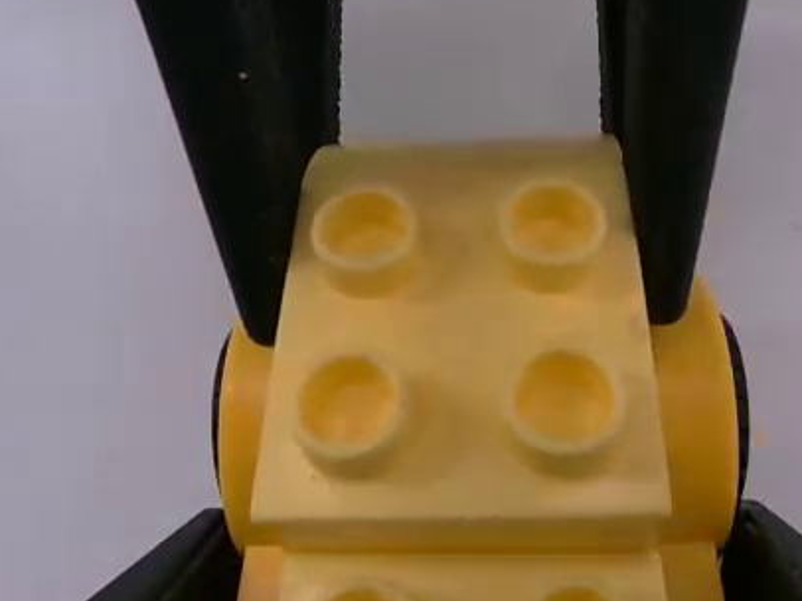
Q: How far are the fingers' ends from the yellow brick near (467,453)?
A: Estimated at 3.8 cm.
